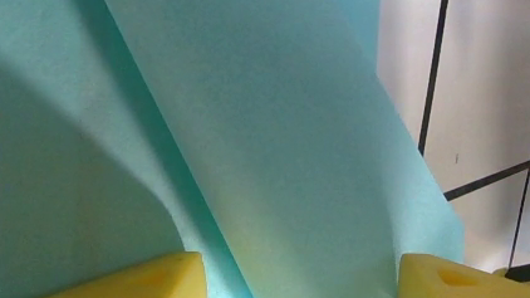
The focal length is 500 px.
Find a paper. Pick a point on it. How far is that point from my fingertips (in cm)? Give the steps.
Where the fingertips would meet: pixel (299, 277), depth ≈ 9.4 cm
Paper: pixel (320, 190), depth ≈ 8.2 cm
Forward = object depth - fingertip depth = 8.2 - 9.4 = -1.2 cm
Right of the fingertips ≈ 0.3 cm
Down from the fingertips ≈ -1.9 cm
Distance = sqrt(forward^2 + right^2 + down^2) = sqrt((-1.2)^2 + 0.3^2 + (-1.9)^2) = 2.3 cm
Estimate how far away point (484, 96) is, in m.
0.172
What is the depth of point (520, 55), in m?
0.187
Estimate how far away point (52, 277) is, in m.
0.076
